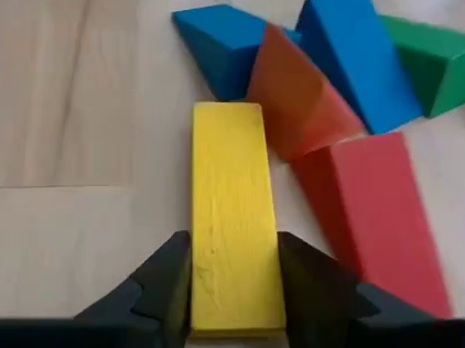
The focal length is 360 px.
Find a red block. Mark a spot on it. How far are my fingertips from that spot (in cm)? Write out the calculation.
Where the fingertips would meet: pixel (235, 244), depth ≈ 10.9 cm
Red block: pixel (355, 175), depth ≈ 10.6 cm
Forward = object depth - fingertip depth = 10.6 - 10.9 = -0.3 cm
Right of the fingertips ≈ 3.5 cm
Down from the fingertips ≈ -2.1 cm
Distance = √(forward² + right² + down²) = √((-0.3)² + 3.5² + (-2.1)²) = 4.1 cm
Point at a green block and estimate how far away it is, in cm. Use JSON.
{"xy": [445, 54], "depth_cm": 13.8}
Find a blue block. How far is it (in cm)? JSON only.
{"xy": [345, 42], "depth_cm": 14.4}
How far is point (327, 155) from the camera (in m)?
0.109
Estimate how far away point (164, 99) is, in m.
0.143
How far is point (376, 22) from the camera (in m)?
0.150
